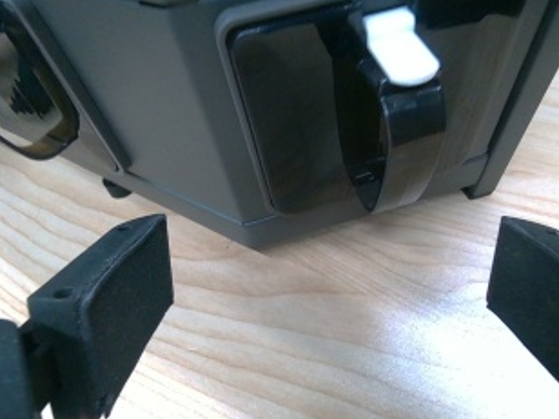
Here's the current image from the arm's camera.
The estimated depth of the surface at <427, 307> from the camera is 0.156 meters.
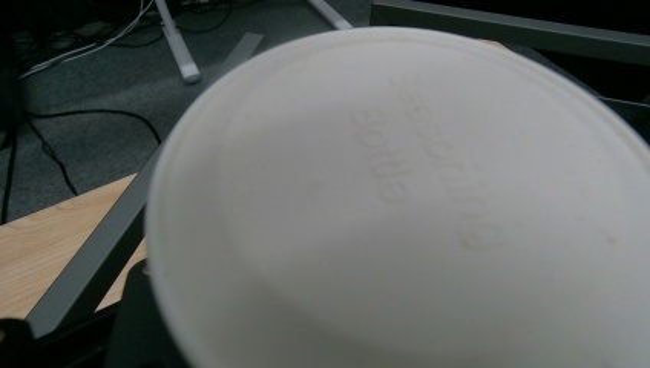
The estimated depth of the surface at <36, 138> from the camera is 1.372 meters.
